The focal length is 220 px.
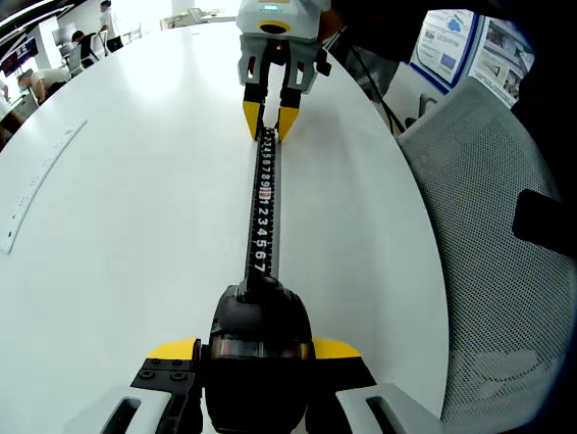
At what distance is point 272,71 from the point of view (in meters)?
0.395

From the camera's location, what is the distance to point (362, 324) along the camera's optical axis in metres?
0.156

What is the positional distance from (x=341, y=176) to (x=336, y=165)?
1.7cm

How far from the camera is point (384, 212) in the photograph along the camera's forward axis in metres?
0.222

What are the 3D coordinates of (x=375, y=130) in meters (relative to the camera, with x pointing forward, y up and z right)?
(0.316, 0.143, 0.146)

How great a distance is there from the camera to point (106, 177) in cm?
19.4

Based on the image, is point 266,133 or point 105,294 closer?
point 105,294

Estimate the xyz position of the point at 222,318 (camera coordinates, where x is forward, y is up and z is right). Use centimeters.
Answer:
(7.8, -4.1, -2.6)

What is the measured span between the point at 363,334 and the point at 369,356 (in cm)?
2.1

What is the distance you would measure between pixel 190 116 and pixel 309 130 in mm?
172

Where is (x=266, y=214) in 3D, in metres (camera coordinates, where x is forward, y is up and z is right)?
(0.191, 0.002, -0.019)

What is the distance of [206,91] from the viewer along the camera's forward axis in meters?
0.317

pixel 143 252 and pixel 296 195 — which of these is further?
pixel 296 195

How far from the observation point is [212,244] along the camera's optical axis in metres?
0.172

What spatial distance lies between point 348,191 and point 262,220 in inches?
3.98

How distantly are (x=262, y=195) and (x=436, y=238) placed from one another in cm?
22.9

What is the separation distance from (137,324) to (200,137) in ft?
0.728

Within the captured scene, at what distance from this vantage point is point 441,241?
23.0 cm

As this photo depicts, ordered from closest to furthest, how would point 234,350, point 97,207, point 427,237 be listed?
1. point 234,350
2. point 97,207
3. point 427,237

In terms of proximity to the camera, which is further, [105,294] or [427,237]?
[427,237]

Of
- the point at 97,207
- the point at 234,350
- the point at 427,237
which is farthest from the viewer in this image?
the point at 427,237

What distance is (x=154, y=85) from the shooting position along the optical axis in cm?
33.5

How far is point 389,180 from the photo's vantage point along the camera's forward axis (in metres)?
0.253
